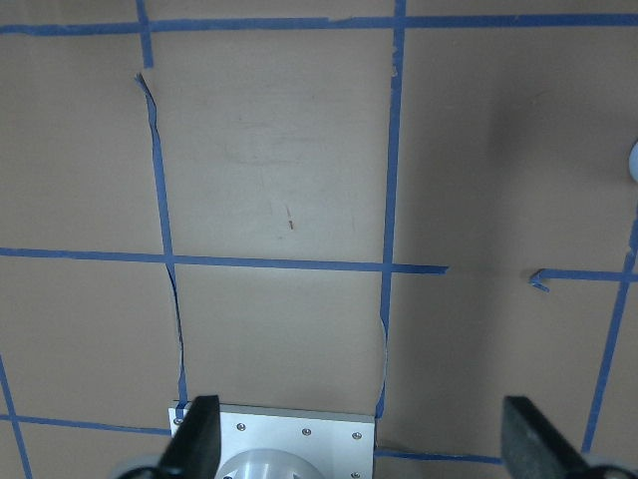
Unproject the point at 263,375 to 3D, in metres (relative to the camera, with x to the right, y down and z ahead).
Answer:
(-0.069, 0.160, 0.552)

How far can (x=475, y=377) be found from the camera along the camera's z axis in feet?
1.72

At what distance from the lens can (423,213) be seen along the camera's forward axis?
1.538 feet

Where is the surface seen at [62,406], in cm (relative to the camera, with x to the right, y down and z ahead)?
(-33.8, 21.5, 60.1)

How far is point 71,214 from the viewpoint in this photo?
511 millimetres

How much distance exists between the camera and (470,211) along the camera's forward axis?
463 millimetres

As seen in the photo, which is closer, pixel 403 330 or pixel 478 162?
pixel 478 162

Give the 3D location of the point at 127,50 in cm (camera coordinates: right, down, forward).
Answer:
(-18.9, -18.5, 44.8)

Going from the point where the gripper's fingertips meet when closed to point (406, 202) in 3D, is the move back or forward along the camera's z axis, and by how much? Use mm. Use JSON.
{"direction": "forward", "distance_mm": 307}

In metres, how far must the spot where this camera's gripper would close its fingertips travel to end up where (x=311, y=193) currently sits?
0.33

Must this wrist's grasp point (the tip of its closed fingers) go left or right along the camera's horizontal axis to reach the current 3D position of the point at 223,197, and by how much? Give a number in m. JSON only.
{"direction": "left", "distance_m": 0.115}

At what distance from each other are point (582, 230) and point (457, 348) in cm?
17.9

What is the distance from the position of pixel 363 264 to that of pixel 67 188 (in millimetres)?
331

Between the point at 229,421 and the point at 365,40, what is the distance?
0.46m

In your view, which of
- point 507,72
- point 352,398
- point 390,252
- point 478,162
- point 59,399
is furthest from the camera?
point 59,399

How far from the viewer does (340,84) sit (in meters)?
0.44

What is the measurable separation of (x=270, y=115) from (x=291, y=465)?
0.41 m

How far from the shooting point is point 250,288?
51.7 centimetres

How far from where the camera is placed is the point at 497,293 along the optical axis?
0.49 meters

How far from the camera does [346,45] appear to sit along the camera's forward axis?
42.6cm

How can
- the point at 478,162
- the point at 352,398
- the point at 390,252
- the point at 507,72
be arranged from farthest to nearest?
the point at 352,398
the point at 390,252
the point at 478,162
the point at 507,72

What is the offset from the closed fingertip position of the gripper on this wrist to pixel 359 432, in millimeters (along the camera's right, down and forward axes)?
(33, 170, 391)

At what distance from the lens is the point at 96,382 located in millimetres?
582

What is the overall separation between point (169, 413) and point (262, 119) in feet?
1.25

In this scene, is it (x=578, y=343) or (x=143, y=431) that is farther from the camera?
(x=143, y=431)

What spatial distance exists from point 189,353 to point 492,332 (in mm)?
349

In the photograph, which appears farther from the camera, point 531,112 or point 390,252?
point 390,252
